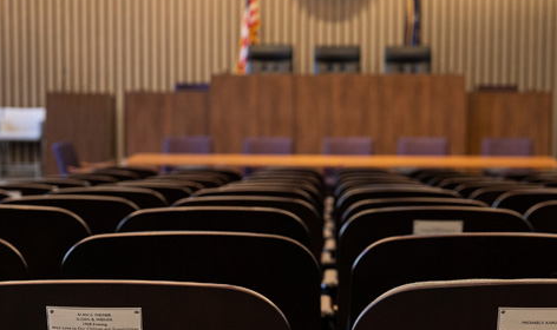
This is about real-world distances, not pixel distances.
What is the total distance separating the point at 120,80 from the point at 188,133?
3581mm

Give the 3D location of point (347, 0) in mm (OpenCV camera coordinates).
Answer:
(1012, -2406, 14304)

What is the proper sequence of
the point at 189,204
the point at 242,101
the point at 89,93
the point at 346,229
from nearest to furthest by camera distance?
the point at 346,229, the point at 189,204, the point at 242,101, the point at 89,93

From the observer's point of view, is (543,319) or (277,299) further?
(277,299)

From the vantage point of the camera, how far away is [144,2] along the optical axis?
14524 millimetres

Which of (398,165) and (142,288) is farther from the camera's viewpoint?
(398,165)

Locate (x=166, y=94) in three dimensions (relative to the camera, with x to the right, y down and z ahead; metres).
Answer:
(-1.29, -0.81, 11.39)

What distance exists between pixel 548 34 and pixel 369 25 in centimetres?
260

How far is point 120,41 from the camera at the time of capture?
1457 centimetres

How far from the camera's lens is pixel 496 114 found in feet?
37.0

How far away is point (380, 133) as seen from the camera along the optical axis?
10910 mm

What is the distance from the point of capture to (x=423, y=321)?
1.20 metres

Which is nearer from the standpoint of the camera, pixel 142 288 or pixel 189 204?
pixel 142 288

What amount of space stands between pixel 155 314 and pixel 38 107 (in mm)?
13793

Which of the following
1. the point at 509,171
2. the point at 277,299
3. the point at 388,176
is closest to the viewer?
the point at 277,299

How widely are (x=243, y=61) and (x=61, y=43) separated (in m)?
3.37

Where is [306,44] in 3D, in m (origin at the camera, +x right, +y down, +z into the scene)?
(0.41, -1.77, 14.36)

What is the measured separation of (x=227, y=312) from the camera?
1244mm

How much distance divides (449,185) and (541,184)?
578 mm

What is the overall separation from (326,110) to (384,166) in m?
1.91

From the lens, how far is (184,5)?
14492 millimetres

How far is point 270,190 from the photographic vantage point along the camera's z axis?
161 inches

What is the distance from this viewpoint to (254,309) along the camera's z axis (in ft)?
4.07
